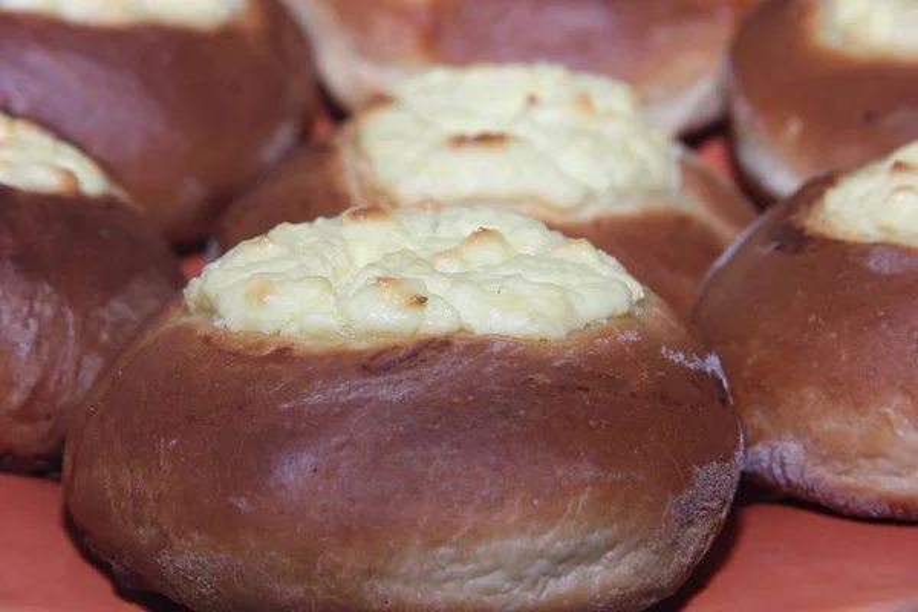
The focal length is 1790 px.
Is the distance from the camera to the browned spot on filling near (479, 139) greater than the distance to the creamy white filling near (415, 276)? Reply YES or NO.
YES
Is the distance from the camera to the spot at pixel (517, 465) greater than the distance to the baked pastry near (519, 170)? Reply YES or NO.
NO
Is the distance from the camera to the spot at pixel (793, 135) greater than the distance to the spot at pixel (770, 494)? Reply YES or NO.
YES
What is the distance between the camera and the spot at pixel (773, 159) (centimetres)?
36.4cm
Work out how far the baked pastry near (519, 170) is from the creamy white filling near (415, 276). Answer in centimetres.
5.3cm
